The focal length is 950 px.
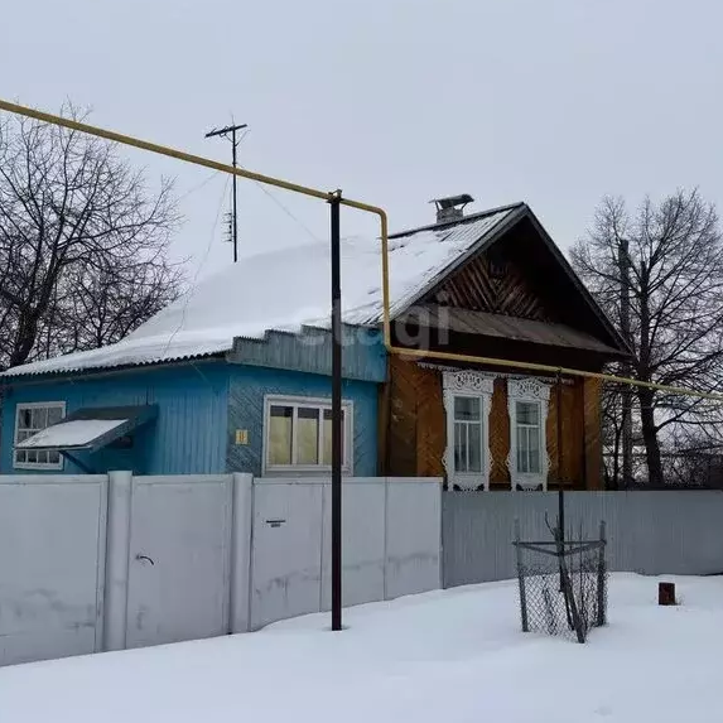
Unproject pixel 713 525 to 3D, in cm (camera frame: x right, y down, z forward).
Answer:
(621, 289, 1688)

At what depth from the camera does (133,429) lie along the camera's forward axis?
1277 cm

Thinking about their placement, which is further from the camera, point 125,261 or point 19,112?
point 125,261

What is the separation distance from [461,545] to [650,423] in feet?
45.5

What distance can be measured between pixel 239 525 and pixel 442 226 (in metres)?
10.5

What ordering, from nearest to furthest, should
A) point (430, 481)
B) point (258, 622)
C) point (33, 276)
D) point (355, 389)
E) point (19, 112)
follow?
point (19, 112) < point (258, 622) < point (430, 481) < point (355, 389) < point (33, 276)

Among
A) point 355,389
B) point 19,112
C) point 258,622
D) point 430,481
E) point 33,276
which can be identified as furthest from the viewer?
point 33,276

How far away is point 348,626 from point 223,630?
1.21 m

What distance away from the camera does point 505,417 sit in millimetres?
16098

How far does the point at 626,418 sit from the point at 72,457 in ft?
51.2

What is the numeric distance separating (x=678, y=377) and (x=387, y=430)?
1276 centimetres

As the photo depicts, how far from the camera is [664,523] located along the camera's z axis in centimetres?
1578

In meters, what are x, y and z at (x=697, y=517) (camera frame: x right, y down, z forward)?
(5.79, 2.70, 16.50)

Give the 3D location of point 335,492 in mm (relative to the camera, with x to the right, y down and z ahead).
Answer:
(-263, 1308, 9583)

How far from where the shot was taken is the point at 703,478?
776 inches

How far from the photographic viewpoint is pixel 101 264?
74.9ft

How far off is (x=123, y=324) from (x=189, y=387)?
11848mm

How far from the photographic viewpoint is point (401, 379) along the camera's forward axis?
14.2 m

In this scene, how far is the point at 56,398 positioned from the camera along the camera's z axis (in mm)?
14883

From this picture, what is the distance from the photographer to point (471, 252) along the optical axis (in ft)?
51.6

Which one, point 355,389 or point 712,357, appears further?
point 712,357

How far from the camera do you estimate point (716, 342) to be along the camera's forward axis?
2440 cm

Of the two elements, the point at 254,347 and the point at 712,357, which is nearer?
the point at 254,347
